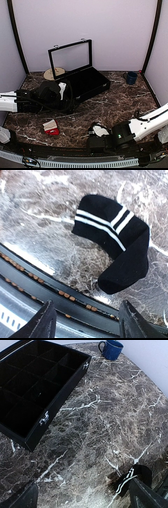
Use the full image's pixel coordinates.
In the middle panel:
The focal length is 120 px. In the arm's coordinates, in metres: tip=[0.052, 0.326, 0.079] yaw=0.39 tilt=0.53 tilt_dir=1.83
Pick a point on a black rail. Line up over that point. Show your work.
Black rail: at (48, 289)
Where the gripper would land: (84, 295)
Offset right in the picture ≈ -0.050 m
Offset up in the picture ≈ 0.008 m
Picture right, in the arm's axes = (cos(yaw), sin(yaw)) = (cos(0.39), sin(0.39)) = (0.925, 0.380)
Picture up, in the arm's axes = (-sin(yaw), cos(yaw)) = (-0.380, 0.925)
Move = offset right × picture right + offset up × picture up = -0.050 × (0.925, 0.380) + 0.008 × (-0.380, 0.925) = (-0.049, -0.012) m
Target = tip + move = (0.052, 0.326) + (-0.049, -0.012) = (0.003, 0.314) m
Length of the move = √((-0.049)² + (-0.012)²) = 0.050 m
Lined up to begin with (within 0.02 m)? 0.050 ≥ 0.02, so no
